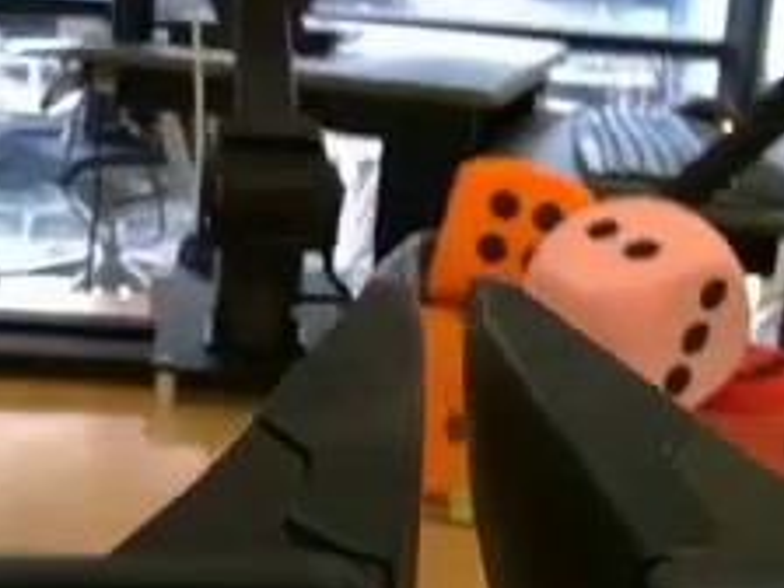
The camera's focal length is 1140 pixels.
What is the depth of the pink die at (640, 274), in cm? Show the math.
Real size ≈ 10.2 cm
Endpoints: (567, 219), (743, 352)
Size in pixels = sqrt((743 - 567)^2 + (352 - 219)^2) = 221 px
Depth = focal length * real size / size in pixels = 1140 * 10.2 / 221 = 52.6 cm
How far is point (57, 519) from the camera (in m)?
0.550
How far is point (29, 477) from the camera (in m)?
0.589
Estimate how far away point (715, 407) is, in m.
0.553
